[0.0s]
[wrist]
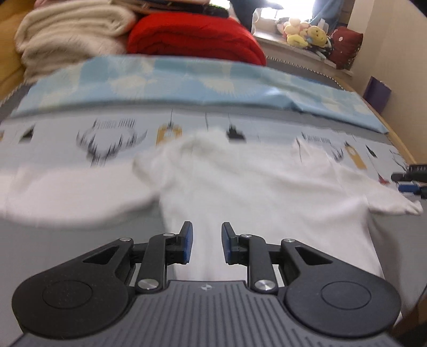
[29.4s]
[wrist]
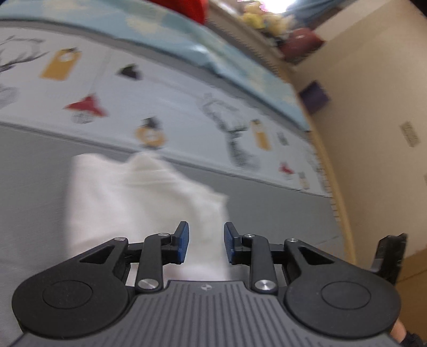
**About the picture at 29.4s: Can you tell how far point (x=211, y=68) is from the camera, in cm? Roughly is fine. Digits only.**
61

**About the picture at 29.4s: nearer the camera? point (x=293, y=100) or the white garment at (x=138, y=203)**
white garment at (x=138, y=203)

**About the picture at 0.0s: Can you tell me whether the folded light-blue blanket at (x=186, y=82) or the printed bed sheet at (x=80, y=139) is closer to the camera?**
printed bed sheet

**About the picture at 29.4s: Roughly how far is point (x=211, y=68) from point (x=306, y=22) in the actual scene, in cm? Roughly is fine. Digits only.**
158

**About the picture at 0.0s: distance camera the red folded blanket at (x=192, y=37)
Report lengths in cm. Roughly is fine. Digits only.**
59

